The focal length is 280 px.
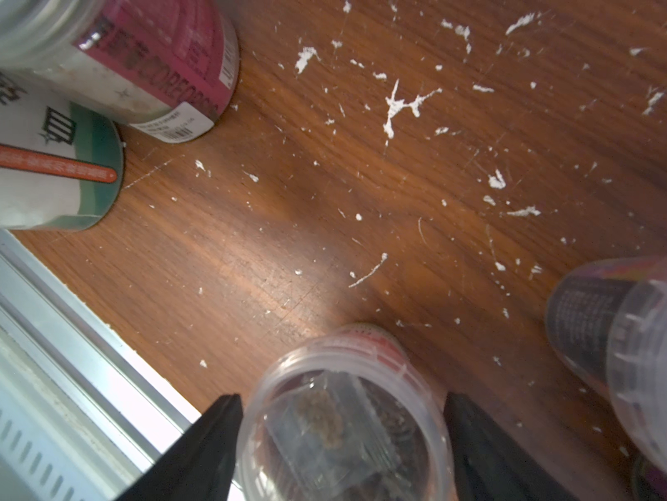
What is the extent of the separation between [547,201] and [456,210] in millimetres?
42

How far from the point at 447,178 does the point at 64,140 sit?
8.07 inches

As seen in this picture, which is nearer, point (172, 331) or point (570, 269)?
point (570, 269)

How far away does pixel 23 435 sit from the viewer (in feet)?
0.657

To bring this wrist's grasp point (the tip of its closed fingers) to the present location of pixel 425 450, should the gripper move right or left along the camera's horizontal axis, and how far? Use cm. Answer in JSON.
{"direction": "right", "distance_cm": 2.3}

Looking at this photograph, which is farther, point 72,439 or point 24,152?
point 72,439

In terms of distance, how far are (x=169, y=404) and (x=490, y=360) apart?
192 millimetres

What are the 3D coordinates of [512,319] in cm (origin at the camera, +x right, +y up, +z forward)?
(9.0, -3.2, 14.0)

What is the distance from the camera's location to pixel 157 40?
11.6cm

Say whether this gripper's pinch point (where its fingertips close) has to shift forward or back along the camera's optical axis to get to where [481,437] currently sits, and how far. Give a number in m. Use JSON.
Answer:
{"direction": "back", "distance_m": 0.021}

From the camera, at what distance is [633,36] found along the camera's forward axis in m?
0.131

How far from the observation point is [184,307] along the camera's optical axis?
6.91 inches

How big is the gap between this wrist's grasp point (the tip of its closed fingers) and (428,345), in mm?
70

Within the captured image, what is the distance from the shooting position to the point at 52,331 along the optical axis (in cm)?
19.6

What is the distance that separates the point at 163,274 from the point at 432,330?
6.52 inches

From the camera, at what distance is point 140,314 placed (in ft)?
0.596

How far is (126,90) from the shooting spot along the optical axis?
4.89 inches

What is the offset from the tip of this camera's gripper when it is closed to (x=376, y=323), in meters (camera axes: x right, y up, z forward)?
(0.019, 0.014, 0.059)

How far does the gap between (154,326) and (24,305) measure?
0.110 metres

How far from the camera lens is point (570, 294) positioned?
0.391 feet

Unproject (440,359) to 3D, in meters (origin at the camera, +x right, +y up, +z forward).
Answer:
(0.056, -0.053, 0.147)

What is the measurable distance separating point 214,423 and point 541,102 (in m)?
0.186

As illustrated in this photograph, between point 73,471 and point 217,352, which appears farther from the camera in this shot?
point 73,471

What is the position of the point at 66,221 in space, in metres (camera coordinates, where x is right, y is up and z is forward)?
(-0.162, 0.016, 0.170)

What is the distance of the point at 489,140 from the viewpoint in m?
0.143
